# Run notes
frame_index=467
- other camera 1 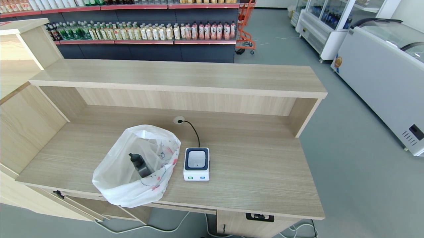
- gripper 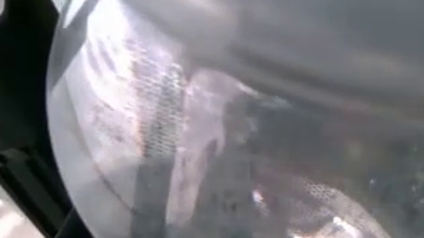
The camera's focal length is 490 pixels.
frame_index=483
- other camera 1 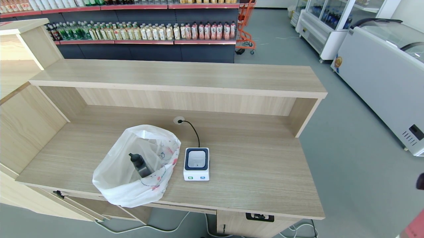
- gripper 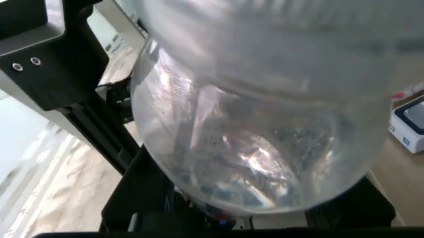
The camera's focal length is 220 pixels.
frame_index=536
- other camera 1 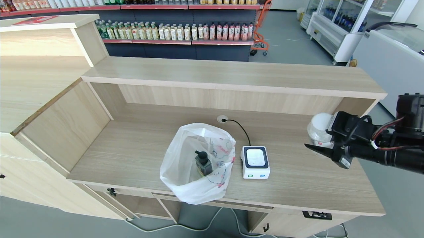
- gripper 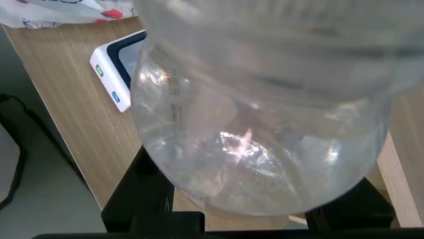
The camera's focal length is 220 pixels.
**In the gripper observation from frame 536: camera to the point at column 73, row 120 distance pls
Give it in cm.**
about 32.4 cm

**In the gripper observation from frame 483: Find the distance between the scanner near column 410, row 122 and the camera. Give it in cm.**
about 49.0 cm

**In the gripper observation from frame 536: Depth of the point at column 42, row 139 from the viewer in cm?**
about 87.2 cm

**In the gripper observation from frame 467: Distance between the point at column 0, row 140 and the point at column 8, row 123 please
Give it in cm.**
about 1.4 cm

